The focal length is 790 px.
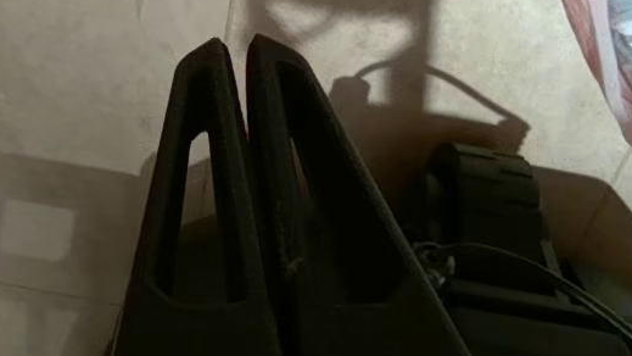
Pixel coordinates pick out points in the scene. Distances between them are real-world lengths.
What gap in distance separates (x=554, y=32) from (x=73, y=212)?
1.323 feet

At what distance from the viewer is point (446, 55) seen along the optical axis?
0.58m

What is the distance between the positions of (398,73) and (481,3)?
74 mm

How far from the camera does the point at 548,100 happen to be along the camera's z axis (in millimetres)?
603

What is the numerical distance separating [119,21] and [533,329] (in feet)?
1.10

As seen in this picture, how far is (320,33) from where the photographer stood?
1.867ft

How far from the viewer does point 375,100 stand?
600 millimetres

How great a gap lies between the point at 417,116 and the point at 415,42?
0.200 ft

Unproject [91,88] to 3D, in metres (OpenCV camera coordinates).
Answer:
(-0.175, -0.069, 0.592)

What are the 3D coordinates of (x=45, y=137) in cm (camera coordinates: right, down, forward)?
(-22.1, -3.2, 61.9)

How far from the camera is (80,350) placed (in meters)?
0.77

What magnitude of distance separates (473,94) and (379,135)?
0.07 meters

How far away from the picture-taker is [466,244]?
501 millimetres

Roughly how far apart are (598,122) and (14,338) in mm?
561

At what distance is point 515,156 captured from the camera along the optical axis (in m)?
0.61

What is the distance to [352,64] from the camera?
58.2 centimetres

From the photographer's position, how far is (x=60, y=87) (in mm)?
592

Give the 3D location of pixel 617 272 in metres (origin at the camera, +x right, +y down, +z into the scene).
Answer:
(0.236, 0.074, 0.703)
